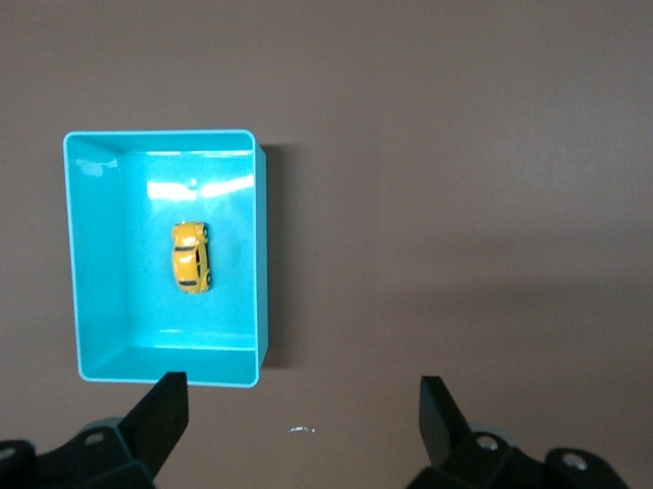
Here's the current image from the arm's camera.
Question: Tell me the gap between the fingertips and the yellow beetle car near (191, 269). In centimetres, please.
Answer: Approximately 43.8 cm.

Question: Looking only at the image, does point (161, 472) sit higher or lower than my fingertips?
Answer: Lower.

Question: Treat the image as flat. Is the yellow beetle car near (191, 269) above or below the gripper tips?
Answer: Above.

